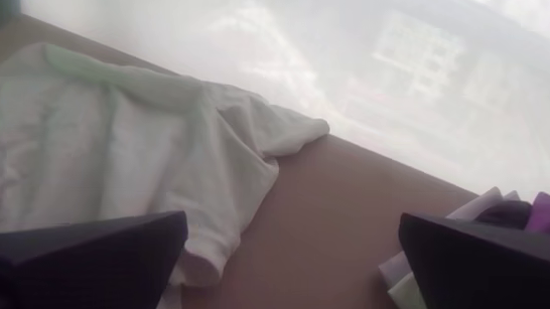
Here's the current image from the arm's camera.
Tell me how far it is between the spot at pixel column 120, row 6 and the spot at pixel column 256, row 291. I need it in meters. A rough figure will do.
~0.69 meters
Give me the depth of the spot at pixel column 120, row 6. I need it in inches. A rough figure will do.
~27 inches
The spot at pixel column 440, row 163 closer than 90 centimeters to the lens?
yes
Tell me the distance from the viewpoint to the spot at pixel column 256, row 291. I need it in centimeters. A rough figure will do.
~33 centimeters
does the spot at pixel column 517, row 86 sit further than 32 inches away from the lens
no
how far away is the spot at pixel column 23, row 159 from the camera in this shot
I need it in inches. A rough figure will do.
~15 inches
